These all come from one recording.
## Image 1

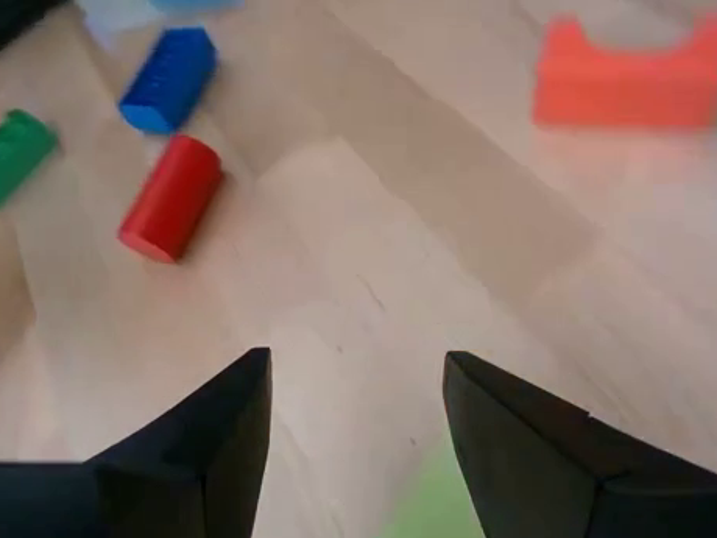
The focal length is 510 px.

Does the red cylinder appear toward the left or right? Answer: left
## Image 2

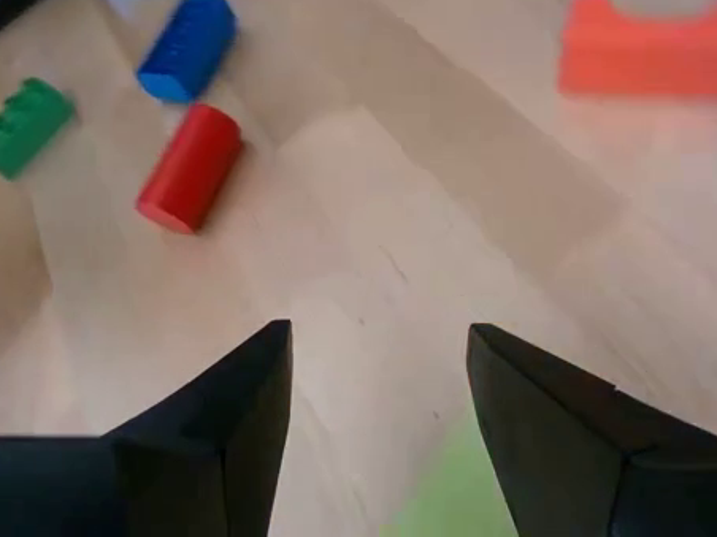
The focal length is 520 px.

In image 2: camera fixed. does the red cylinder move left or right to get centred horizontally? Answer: right
